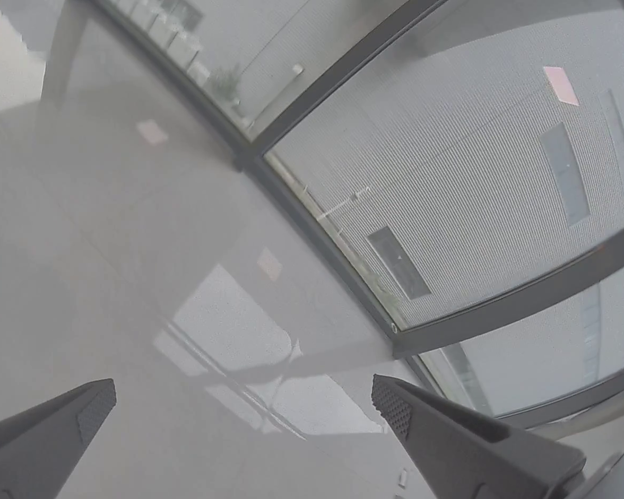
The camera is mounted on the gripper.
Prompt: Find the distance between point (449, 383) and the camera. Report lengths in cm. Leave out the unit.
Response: 178

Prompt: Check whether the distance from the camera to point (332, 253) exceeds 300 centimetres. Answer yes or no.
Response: no

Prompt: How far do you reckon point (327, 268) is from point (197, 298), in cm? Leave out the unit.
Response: 84

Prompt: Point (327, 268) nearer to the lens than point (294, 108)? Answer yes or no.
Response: no

